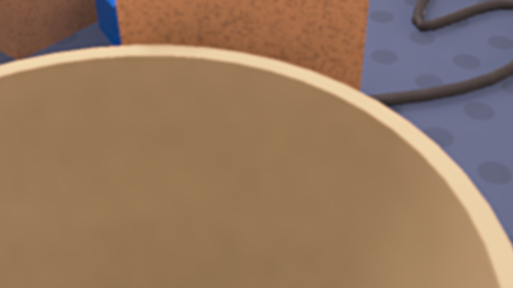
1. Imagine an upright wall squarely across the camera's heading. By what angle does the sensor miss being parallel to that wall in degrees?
40
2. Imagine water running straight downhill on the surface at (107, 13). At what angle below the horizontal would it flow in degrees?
89
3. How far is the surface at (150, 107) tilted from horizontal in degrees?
84
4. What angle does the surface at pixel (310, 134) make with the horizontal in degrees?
84
